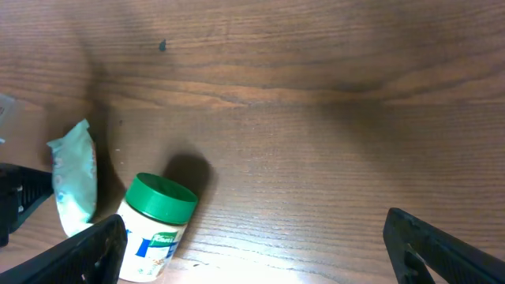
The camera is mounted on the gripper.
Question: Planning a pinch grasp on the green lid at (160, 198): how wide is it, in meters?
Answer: 0.061 meters

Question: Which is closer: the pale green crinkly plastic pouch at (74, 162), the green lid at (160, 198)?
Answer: the green lid

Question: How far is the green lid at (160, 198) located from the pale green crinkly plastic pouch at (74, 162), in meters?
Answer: 0.136 meters

